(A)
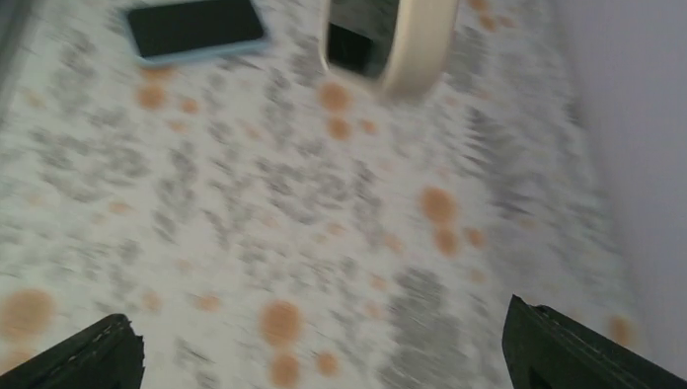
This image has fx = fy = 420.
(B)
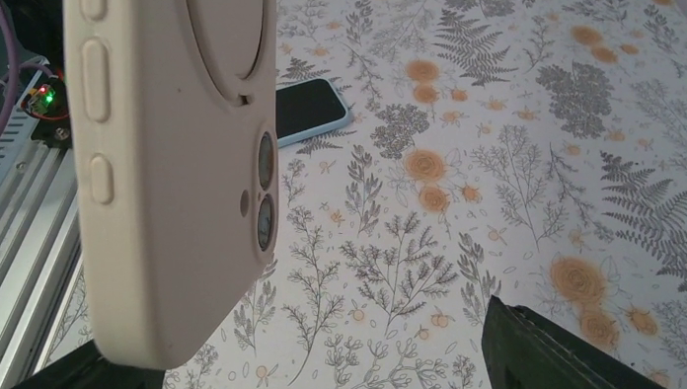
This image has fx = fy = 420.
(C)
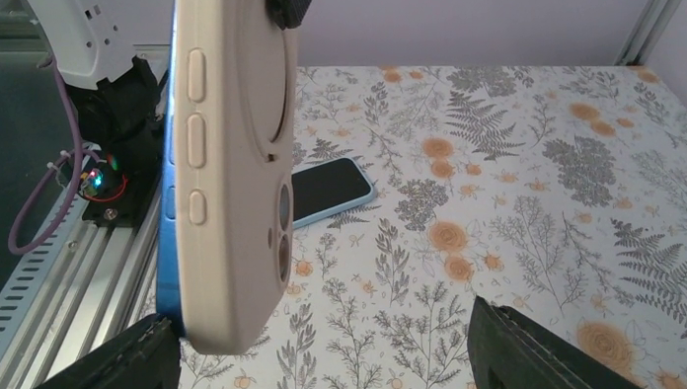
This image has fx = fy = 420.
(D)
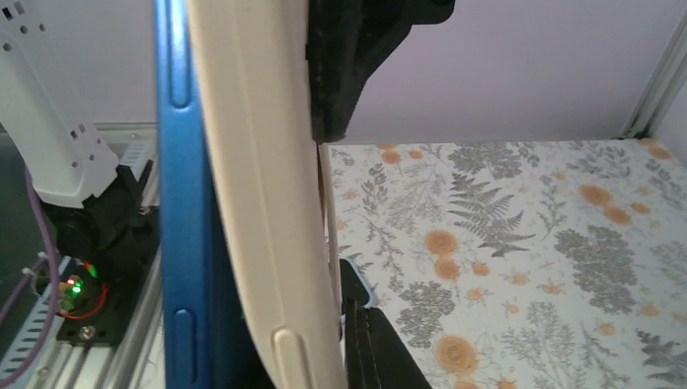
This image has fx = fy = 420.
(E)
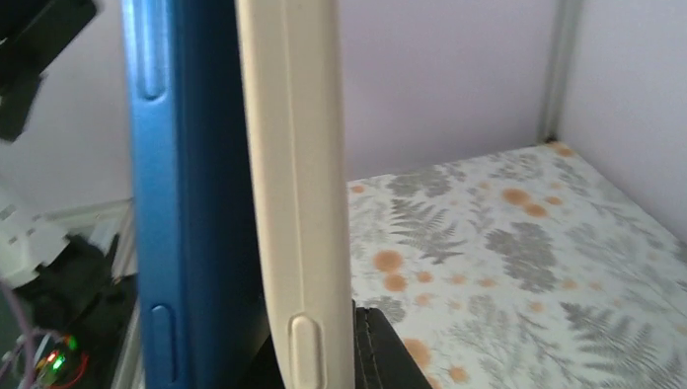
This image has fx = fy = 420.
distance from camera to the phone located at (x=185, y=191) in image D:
5.7 cm
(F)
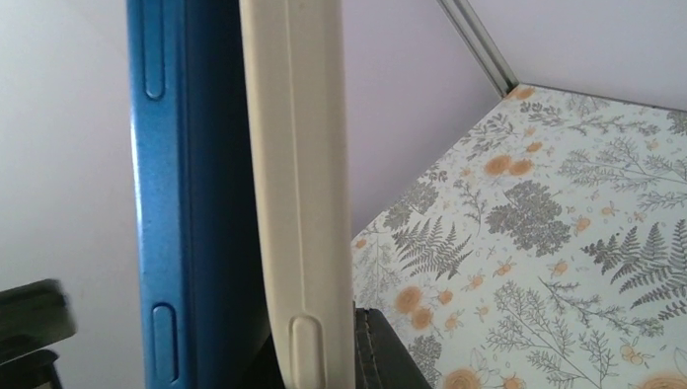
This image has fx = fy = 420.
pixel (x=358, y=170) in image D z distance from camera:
64.3 cm
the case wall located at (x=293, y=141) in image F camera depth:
5.0 cm
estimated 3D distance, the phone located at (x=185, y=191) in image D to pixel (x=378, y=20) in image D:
9.2 cm
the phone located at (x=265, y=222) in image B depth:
11.5 cm
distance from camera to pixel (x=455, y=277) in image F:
54.3 cm
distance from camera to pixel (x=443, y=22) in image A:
8.2 cm
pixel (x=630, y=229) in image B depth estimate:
41.2 cm
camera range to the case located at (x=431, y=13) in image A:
8.0 cm
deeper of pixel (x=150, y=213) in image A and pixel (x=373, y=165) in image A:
Pixel (x=373, y=165) in image A
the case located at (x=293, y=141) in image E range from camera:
4.9 cm
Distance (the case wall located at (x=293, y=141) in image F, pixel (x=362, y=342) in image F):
4.3 cm
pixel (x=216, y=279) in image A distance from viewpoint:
37.7 cm
